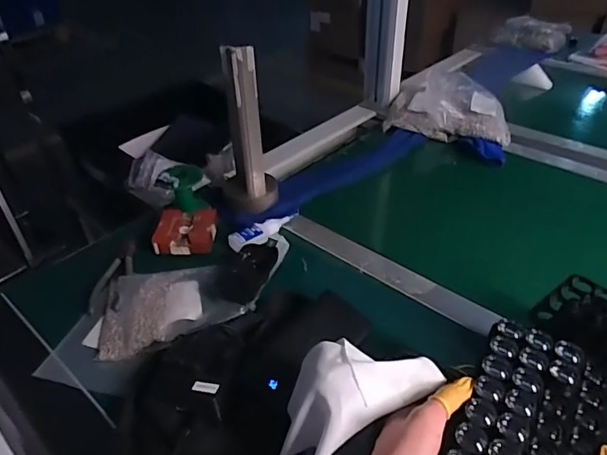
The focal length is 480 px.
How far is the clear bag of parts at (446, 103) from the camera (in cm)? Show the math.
Endpoints: (383, 121), (510, 134)
Physical size ≈ 26.9 cm
Size in the image = √((510 − 383)² + (134 − 121)²) = 128 px
Distance from the camera = focal length × physical size ÷ size in the image = 480 × 26.9 ÷ 128 = 100.9 cm
